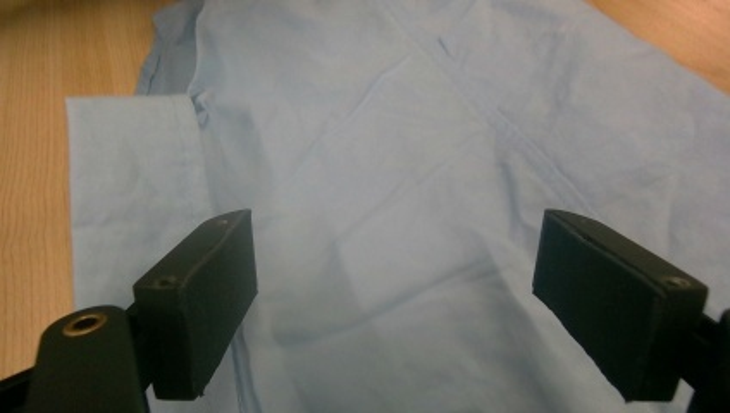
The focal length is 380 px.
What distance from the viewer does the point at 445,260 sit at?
131mm

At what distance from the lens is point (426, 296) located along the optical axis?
4.88 inches

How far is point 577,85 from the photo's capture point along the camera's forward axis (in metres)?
0.176

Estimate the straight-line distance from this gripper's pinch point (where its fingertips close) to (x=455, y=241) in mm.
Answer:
33

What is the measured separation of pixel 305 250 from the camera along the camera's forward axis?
0.136 m

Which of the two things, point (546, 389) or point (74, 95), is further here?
point (74, 95)

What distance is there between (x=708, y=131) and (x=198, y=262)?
0.199 meters

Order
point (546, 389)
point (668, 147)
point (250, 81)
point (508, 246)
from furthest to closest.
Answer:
point (250, 81) → point (668, 147) → point (508, 246) → point (546, 389)

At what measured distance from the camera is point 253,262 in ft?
0.310

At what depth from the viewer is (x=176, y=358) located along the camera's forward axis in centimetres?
6.5

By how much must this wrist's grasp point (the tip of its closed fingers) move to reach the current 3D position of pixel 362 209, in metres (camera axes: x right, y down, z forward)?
(-0.010, -0.005, 0.031)

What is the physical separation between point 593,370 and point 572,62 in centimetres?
14.6

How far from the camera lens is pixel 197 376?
2.62 inches

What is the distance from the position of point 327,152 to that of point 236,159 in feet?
0.128

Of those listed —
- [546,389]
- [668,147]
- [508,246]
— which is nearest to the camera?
[546,389]

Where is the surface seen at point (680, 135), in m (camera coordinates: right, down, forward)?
(0.133, -0.030, 0.155)

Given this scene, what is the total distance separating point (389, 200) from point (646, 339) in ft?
0.310

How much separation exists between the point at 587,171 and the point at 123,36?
0.832 ft

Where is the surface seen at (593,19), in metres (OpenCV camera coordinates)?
(0.125, -0.102, 0.203)

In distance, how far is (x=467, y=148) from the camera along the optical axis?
15.8 centimetres

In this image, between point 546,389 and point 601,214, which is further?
point 601,214

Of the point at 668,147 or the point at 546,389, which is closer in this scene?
the point at 546,389

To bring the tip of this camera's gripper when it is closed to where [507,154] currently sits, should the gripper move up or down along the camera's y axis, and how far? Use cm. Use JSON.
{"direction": "up", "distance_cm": 2.8}

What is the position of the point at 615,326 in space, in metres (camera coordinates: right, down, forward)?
(0.046, 0.022, 0.068)

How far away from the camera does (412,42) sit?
0.662 ft

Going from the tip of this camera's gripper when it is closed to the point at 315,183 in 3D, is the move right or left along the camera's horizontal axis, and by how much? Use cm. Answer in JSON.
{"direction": "left", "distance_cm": 2.8}
